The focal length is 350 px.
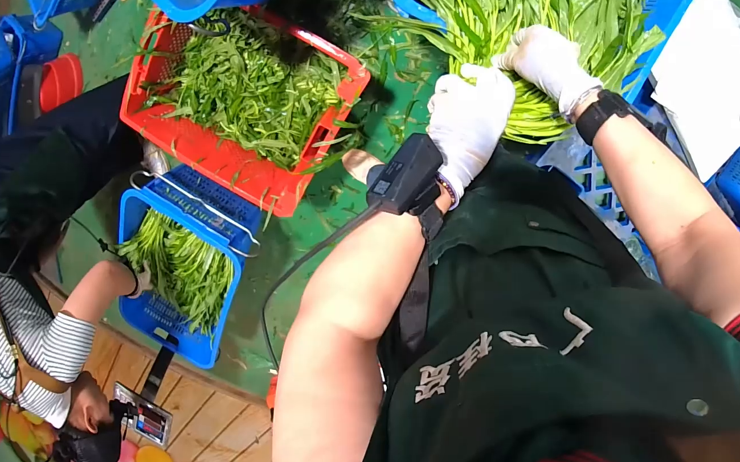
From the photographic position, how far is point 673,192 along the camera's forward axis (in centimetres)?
20.7

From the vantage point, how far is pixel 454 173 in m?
0.322

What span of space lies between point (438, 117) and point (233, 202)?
89.7cm

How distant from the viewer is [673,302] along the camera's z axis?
0.473ft

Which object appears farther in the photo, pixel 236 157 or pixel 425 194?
pixel 236 157

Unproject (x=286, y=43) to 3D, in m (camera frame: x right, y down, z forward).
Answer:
(-0.254, -0.496, 0.837)

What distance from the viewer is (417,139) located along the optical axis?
270 millimetres

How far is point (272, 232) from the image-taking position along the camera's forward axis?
4.258ft

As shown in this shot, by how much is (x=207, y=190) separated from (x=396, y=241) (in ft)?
3.088

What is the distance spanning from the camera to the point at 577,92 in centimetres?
27.1

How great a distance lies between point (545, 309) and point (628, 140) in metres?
0.187

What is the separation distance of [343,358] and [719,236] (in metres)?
0.285

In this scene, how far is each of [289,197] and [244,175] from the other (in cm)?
17.3

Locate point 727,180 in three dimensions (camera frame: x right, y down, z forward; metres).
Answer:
(1.244, -0.197, 0.748)

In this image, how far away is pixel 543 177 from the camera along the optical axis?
0.447 metres

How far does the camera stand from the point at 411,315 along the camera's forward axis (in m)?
0.307

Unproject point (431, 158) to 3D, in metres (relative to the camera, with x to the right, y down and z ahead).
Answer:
(0.048, -0.058, 0.273)

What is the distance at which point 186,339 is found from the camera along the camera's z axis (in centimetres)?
122.1

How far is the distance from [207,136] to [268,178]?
0.255m
